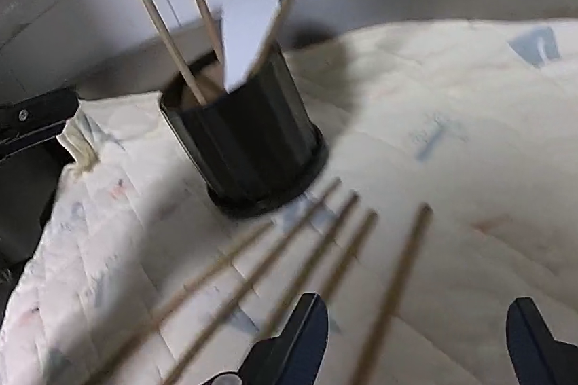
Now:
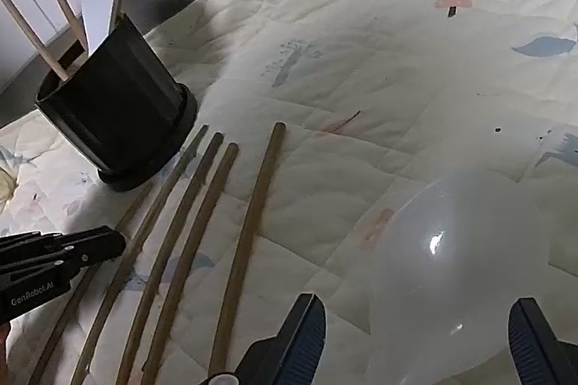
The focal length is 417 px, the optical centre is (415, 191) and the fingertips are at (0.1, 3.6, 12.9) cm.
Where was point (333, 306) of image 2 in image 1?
out of view
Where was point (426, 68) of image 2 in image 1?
[571, 185]
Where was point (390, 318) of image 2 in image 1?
out of view
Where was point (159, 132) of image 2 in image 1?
[290, 173]
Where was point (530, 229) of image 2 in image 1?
out of view
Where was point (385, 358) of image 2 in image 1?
out of view
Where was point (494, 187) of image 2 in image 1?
out of view
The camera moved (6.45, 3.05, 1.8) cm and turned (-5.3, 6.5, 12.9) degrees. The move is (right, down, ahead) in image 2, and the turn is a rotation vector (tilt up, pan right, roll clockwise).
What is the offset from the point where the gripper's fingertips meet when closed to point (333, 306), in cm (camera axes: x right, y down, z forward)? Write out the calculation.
Same point in image 1: out of view, so can't triangulate
Depth by eye ≈ 18.8 cm
Right of the camera ≈ -3.9 cm
Down from the camera ≈ 5.4 cm
Offset = (right, down, depth) - fingertips = (-3.9, 5.4, 18.8) - (0.1, 3.6, 12.9) = (-4.0, 1.8, 5.9) cm
Would the fingertips close on that exact spot? no
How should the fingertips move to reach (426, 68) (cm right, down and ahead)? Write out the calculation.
Same point in image 1: (571, 185)
Lens distortion: too large to triangulate
Depth by eye ≈ 26.6 cm
Right of the camera ≈ 0.8 cm
Down from the camera ≈ -8.1 cm
Offset = (right, down, depth) - fingertips = (0.8, -8.1, 26.6) - (0.1, 3.6, 12.9) = (0.7, -11.7, 13.7) cm
Would the fingertips close on that exact spot? no
